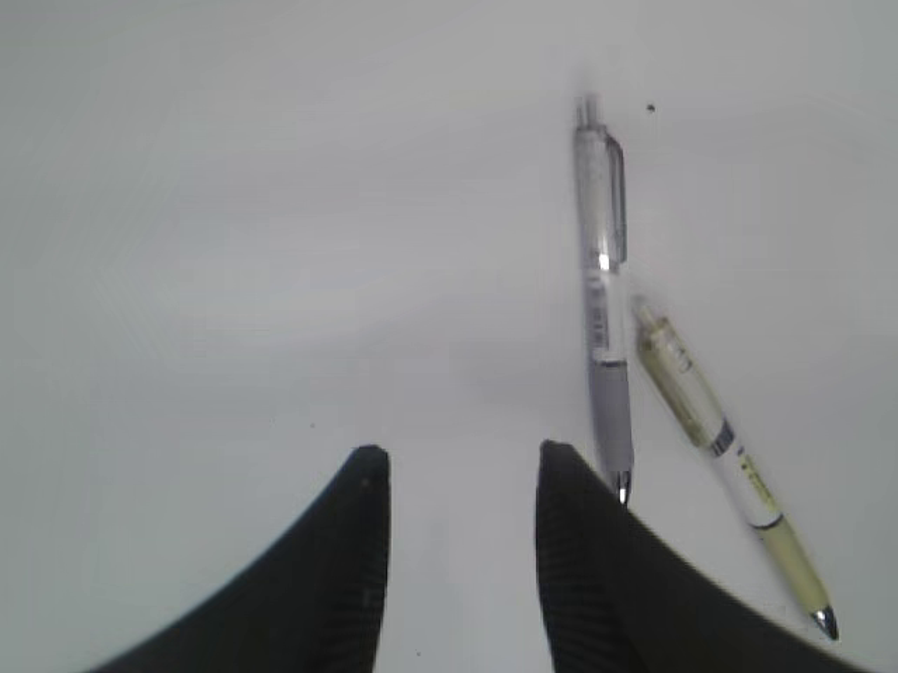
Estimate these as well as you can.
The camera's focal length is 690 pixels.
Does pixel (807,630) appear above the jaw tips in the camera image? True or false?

false

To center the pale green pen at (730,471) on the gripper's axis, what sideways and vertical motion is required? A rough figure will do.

right: 10 centimeters; down: 7 centimeters

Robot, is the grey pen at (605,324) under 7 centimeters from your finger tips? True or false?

false

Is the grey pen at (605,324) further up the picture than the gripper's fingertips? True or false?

true

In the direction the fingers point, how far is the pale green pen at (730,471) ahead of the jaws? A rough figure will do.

about 11 centimeters

